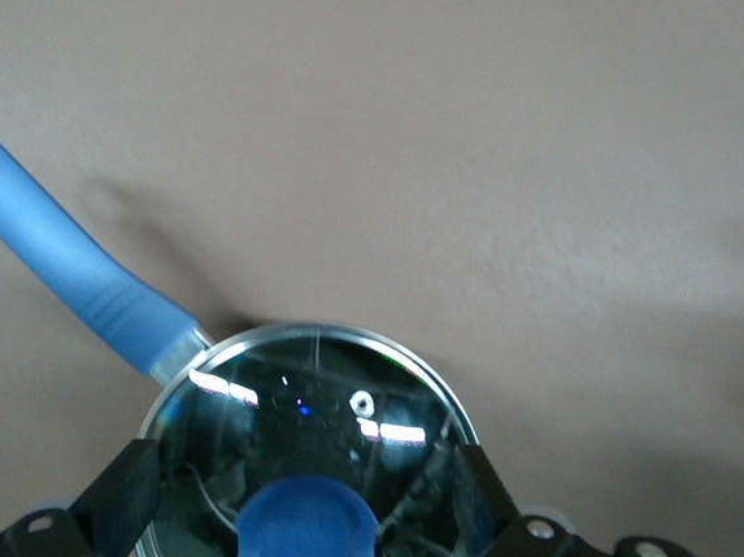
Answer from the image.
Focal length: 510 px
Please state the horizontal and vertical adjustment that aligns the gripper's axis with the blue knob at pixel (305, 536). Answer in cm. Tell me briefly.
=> You'd move 0.2 centimetres to the left and 3.6 centimetres down.
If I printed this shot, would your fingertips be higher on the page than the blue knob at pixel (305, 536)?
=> Yes.
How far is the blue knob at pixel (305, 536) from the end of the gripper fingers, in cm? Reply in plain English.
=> Straight-line range from the fingertips to the blue knob at pixel (305, 536): 4.2 centimetres.
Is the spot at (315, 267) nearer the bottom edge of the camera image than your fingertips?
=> No.
